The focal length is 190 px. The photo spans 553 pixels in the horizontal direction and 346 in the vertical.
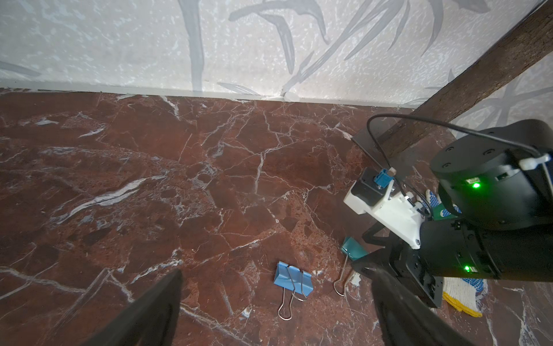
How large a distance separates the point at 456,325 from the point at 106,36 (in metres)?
0.709

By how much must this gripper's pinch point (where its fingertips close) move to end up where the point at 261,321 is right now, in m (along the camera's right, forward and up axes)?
(-0.018, 0.147, -0.124)

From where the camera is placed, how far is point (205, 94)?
418 millimetres

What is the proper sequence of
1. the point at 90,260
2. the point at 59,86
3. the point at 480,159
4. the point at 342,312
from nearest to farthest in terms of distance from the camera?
the point at 480,159, the point at 90,260, the point at 342,312, the point at 59,86

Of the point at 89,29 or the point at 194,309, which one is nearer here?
the point at 194,309

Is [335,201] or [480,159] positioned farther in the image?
[335,201]

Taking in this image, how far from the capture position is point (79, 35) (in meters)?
0.295

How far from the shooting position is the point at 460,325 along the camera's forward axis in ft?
1.037

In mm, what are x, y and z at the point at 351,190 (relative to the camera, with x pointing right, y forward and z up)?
(93, 235, -21)

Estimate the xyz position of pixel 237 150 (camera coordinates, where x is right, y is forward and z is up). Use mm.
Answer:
(-69, 355, 36)

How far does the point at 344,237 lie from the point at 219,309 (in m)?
0.217

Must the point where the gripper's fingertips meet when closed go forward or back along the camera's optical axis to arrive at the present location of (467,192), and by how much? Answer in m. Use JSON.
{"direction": "forward", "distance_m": 0.063}

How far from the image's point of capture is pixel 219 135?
1.180 feet

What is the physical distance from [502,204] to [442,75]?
0.661 meters

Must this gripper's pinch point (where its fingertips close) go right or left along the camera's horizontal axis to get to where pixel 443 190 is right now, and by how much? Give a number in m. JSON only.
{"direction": "right", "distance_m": 0.164}

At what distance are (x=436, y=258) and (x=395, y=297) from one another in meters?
0.186

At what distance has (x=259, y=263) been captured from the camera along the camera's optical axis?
273mm

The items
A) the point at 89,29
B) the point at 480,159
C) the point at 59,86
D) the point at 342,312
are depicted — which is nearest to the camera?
the point at 480,159

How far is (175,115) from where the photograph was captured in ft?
1.160

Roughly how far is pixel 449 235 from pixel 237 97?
407 millimetres

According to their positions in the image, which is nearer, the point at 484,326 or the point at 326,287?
the point at 326,287

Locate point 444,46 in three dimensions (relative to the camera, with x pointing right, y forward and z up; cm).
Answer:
(45.4, 52.0, 31.5)

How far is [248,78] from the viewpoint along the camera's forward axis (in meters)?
0.435

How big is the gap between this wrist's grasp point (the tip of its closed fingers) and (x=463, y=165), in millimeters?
172

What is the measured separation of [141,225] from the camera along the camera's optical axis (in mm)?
254

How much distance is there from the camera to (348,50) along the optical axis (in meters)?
0.449

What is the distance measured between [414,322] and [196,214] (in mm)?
269
